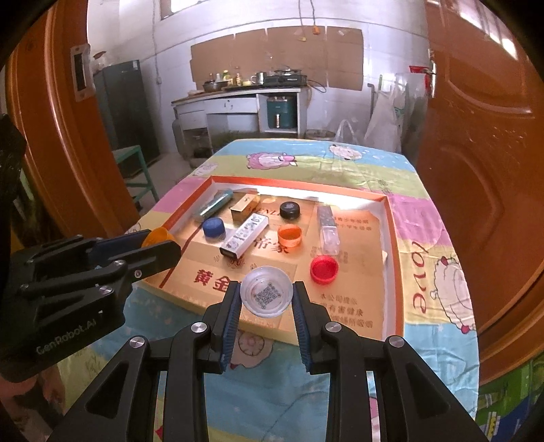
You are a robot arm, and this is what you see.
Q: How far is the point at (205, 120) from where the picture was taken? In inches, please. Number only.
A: 64.7
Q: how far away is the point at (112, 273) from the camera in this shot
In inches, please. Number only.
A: 3.2
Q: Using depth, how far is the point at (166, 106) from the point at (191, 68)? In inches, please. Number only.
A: 25.2
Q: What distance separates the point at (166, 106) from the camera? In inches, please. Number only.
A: 83.2
